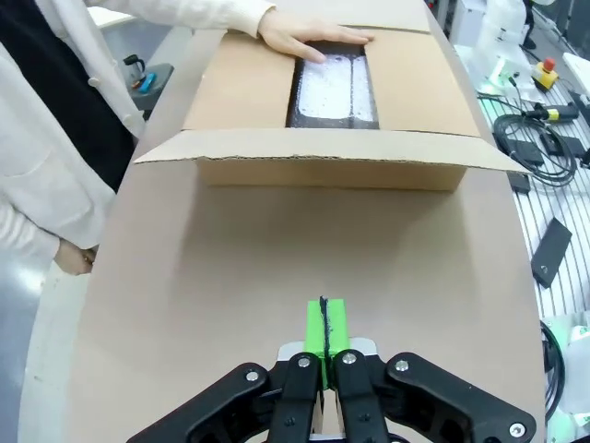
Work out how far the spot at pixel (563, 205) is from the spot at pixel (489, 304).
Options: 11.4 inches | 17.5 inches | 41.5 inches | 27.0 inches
17.5 inches
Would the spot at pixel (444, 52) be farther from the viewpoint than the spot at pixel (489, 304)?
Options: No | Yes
Yes
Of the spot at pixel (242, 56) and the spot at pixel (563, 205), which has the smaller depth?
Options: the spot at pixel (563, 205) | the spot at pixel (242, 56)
the spot at pixel (242, 56)
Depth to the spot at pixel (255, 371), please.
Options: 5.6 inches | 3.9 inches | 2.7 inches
3.9 inches
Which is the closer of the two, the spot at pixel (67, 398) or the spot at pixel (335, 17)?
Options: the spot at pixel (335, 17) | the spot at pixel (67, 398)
the spot at pixel (67, 398)
